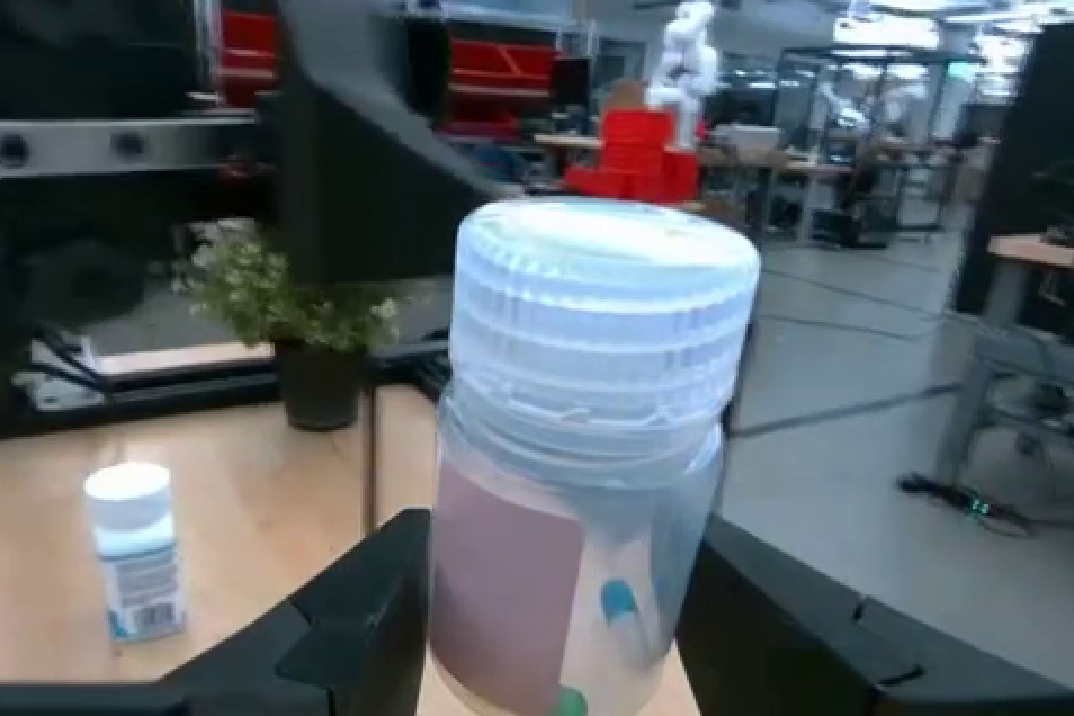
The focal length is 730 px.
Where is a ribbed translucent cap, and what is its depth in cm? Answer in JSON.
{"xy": [602, 282], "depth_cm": 6.8}
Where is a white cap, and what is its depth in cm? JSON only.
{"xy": [127, 487], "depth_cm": 36.0}
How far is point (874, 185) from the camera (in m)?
5.08
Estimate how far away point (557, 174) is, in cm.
329.9
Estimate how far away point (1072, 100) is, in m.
2.76
